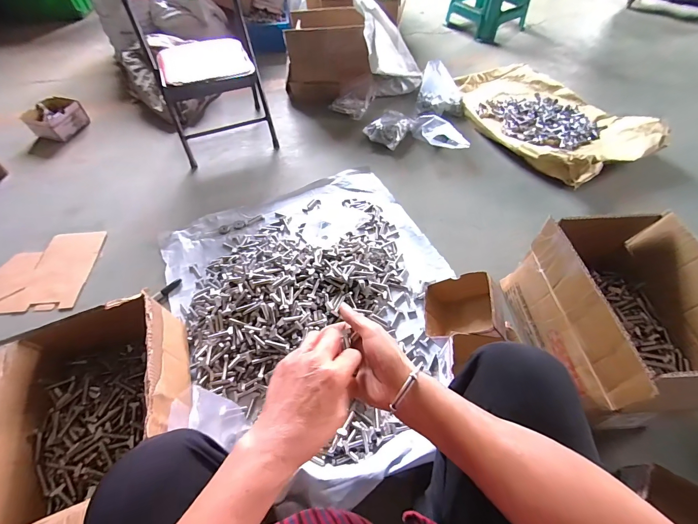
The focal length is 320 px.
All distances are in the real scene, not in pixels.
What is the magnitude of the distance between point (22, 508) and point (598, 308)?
98.3 cm

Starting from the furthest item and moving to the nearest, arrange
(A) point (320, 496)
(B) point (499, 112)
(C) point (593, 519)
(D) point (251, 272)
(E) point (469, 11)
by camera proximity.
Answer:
(E) point (469, 11) > (B) point (499, 112) > (D) point (251, 272) > (A) point (320, 496) > (C) point (593, 519)

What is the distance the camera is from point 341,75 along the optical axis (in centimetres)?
129.4

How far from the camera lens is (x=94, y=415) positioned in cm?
59.4

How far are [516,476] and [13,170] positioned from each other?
1712 millimetres

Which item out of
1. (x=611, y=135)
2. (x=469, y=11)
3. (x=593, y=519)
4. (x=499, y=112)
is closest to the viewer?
(x=593, y=519)

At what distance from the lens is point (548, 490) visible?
0.825 ft

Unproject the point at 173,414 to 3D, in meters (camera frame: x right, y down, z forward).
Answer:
(-0.312, 0.271, 0.561)

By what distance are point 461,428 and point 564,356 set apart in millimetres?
435

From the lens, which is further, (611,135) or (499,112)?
(499,112)

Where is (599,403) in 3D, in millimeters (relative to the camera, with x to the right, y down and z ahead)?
(414, 233, 521)

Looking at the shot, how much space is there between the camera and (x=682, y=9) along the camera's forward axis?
169.9 cm

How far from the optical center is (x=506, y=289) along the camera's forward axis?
785 mm

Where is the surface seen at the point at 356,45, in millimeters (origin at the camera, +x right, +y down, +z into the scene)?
(28, -828, 1208)

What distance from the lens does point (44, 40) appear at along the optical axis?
6.223 ft

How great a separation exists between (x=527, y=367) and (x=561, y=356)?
0.347 m

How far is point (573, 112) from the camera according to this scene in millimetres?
1243

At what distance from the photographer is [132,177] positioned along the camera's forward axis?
3.713ft

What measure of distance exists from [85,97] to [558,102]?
2.084 meters

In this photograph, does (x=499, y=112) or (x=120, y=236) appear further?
(x=499, y=112)

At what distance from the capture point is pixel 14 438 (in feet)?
1.765

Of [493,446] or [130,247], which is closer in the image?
[493,446]

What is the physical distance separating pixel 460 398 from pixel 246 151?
3.787ft
